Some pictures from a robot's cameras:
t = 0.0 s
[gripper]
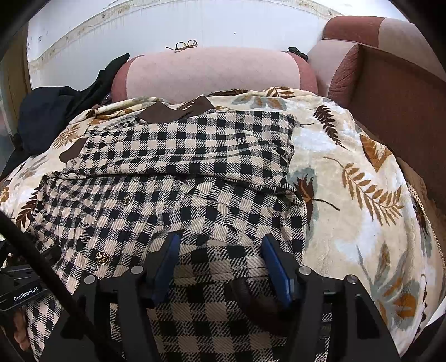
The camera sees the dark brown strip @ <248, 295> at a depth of 100 mm.
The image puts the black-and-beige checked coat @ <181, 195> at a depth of 179 mm.
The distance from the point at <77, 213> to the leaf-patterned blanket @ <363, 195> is 415 mm.
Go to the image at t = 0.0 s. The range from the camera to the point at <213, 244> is 124 mm.
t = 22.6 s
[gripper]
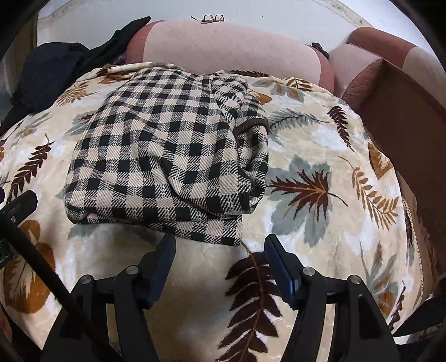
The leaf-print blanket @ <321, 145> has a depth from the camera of 288 mm.
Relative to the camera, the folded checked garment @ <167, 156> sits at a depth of 145 mm.
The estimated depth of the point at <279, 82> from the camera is 448 mm.
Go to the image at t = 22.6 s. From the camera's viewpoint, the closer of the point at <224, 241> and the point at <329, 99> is the point at <224, 241>.
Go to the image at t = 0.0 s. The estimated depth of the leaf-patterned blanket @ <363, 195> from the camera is 202 mm.
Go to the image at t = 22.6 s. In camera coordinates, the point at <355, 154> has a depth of 304 mm.
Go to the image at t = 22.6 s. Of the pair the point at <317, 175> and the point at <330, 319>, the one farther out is the point at <317, 175>.
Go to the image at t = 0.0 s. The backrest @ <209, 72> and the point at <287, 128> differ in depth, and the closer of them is the point at <287, 128>.
